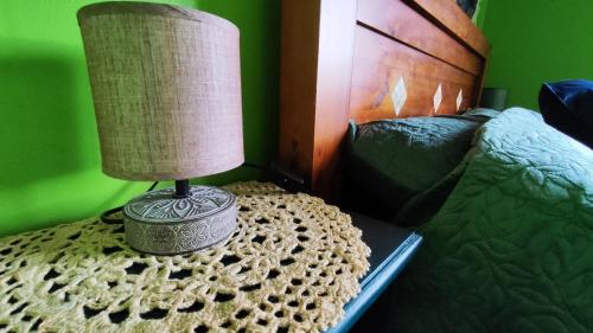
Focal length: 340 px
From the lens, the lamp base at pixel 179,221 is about 35.4 centimeters away.
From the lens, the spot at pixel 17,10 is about 36.0 centimeters away.
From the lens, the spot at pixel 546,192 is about 43.1 centimeters away.
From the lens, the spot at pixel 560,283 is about 39.4 centimeters away.
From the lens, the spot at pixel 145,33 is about 30.2 centimeters away.
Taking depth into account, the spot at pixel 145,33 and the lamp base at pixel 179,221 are 18.1 centimeters apart.
